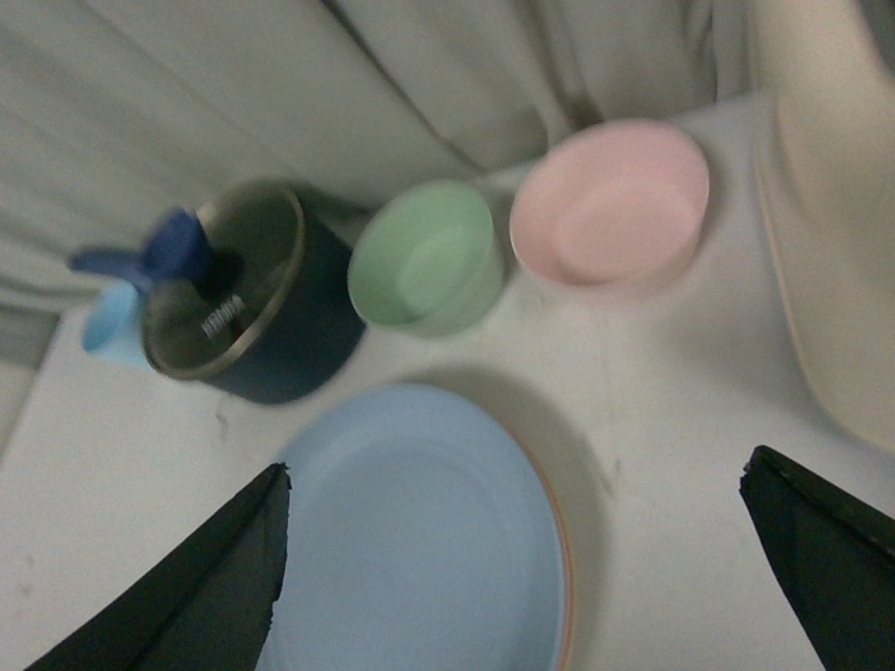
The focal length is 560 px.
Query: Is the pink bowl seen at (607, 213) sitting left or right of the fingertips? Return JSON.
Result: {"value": "right"}
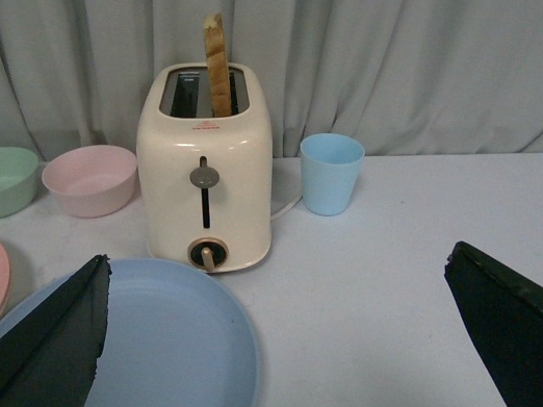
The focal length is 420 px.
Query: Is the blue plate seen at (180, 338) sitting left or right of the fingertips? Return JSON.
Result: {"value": "left"}
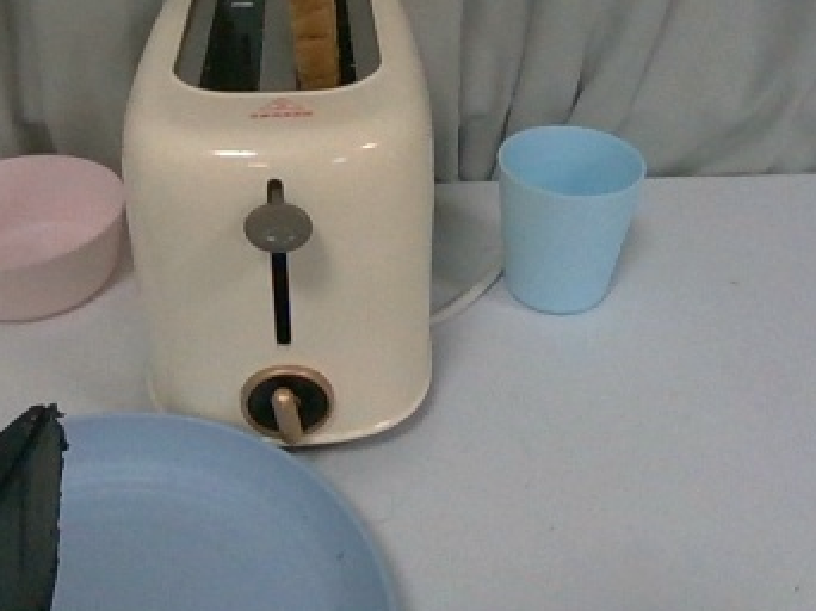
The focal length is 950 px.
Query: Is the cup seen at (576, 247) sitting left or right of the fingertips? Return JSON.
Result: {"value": "right"}
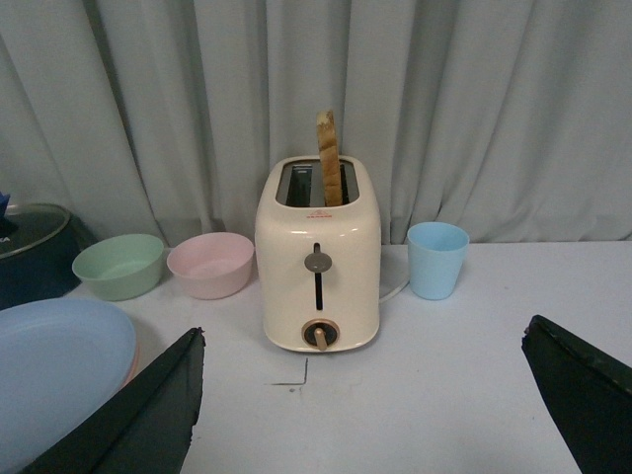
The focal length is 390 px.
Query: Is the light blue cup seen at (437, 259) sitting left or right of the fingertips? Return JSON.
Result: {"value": "right"}
